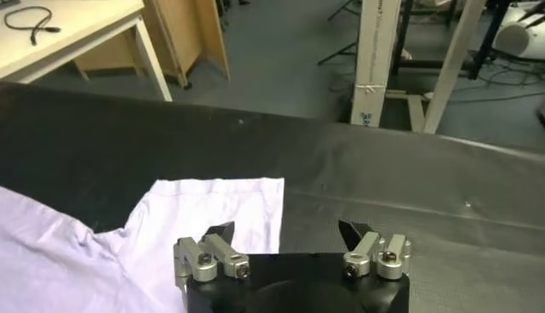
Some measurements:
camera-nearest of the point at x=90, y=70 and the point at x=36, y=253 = the point at x=36, y=253
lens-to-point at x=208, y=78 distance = 2.20 m
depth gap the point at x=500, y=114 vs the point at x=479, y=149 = 1.29 m
